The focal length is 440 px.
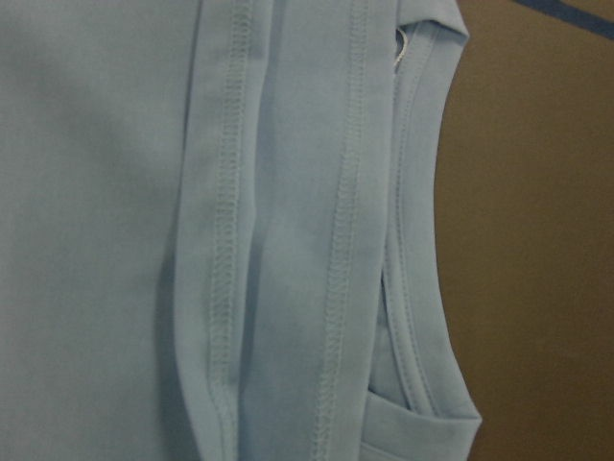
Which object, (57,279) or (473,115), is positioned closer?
(57,279)

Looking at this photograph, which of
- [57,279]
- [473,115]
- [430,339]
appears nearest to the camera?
[57,279]

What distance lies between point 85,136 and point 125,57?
0.112 feet

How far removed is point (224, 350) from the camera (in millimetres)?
156

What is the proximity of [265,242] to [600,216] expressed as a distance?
6.03 inches

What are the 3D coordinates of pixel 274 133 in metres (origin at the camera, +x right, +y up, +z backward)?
(-0.013, 0.037, -0.173)

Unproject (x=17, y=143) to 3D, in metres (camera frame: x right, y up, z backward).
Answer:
(-0.102, 0.030, -0.155)

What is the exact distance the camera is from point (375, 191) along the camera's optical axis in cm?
17.2

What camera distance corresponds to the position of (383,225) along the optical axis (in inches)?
6.72

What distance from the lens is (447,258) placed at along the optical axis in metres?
0.183

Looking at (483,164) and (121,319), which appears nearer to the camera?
(121,319)

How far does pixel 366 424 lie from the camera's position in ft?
0.533

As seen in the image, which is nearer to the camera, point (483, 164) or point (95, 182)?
point (95, 182)

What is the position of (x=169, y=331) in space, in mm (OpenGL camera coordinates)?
(-48, -36, -154)

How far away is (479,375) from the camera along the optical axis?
0.582 feet

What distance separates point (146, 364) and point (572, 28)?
0.242 metres

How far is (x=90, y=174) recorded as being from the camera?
0.158m

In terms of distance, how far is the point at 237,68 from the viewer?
0.174 meters

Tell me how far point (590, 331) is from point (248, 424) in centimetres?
14.8

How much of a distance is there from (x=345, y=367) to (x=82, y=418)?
0.295 ft

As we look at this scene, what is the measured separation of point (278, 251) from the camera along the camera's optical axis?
163mm

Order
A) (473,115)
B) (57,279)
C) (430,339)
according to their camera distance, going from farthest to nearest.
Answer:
(473,115), (430,339), (57,279)

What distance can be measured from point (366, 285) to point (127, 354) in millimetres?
88
